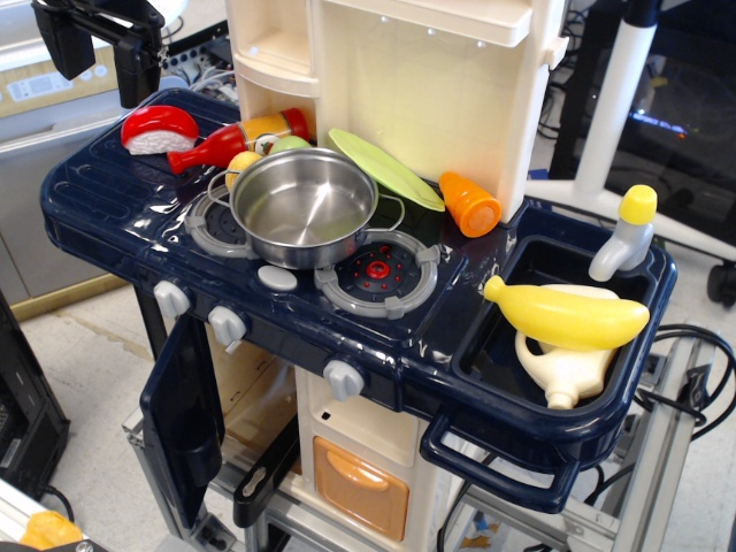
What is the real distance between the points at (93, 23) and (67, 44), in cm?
3.7
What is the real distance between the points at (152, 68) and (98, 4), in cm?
5.3
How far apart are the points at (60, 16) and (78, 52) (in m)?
0.031
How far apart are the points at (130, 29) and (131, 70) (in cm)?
2.4
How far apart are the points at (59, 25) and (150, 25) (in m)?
0.078
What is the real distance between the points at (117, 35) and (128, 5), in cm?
2.0
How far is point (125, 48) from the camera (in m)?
0.414
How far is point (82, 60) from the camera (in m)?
0.471
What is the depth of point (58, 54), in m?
0.450
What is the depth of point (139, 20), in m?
0.405
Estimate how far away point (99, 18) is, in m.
0.431
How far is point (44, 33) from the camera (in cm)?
44.2
